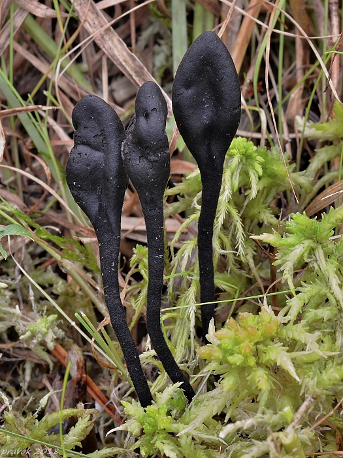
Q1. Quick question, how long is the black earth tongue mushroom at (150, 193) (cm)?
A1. Around 5.4 centimeters

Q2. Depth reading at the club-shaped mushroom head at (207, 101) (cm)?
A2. Around 13.8 centimeters

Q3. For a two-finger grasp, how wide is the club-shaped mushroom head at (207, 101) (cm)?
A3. Around 1.2 centimeters

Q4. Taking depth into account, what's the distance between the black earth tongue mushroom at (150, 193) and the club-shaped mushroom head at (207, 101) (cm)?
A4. Around 2.1 centimeters

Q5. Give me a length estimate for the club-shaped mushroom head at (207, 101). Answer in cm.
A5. Around 2.6 centimeters

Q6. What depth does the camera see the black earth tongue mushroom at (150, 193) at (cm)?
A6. Around 13.0 centimeters

